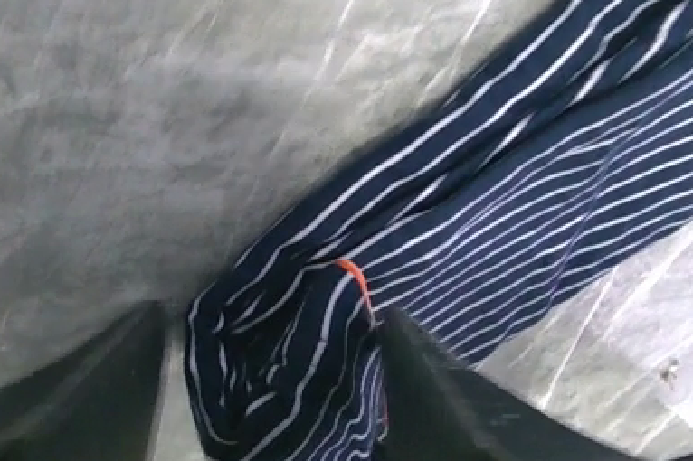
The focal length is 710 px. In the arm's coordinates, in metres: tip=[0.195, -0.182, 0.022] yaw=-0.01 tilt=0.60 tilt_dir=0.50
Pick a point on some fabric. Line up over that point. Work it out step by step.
Fabric: at (650, 96)
Spot straight below the gripper: (271, 319)
Error right in the picture ≈ 0.105 m
Error up in the picture ≈ 0.029 m
Picture right, in the arm's axes = (cos(yaw), sin(yaw)) = (cos(-0.01), sin(-0.01)) = (1.000, -0.010)
Picture up, in the arm's axes = (-sin(yaw), cos(yaw)) = (0.010, 1.000)
Move = error right × picture right + error up × picture up = 0.105 × (1.000, -0.010) + 0.029 × (0.010, 1.000) = (0.105, 0.028) m
Target = tip + move = (0.195, -0.182) + (0.105, 0.028) = (0.300, -0.154) m
Length of the move = √(0.105² + 0.028²) = 0.109 m
Already lined up (within 0.02 m)? 0.109 ≥ 0.02, so no
